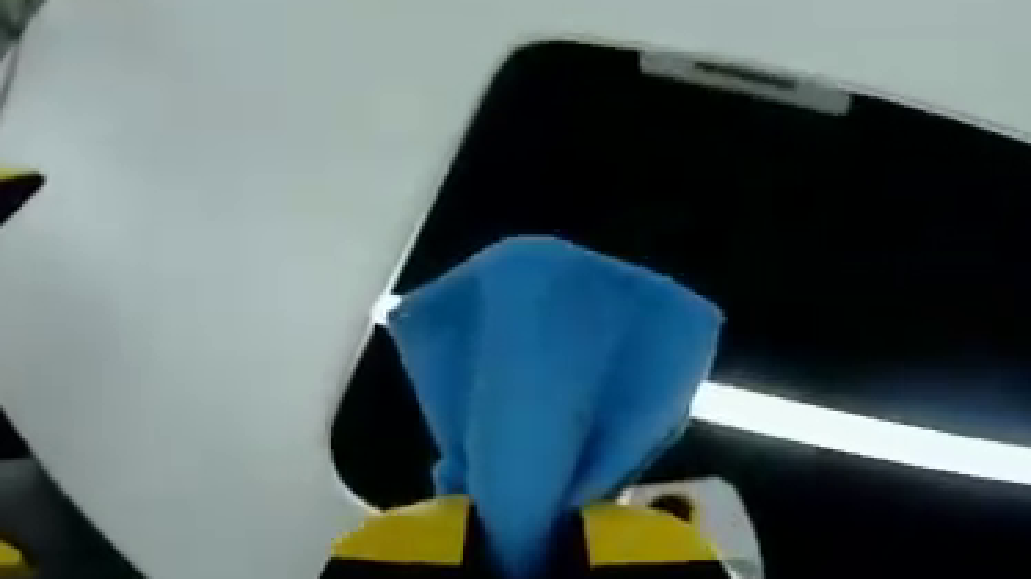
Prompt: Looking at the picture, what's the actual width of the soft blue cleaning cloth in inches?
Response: roughly 2.3 inches

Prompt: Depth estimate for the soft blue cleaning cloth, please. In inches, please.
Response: About 4.2 inches.

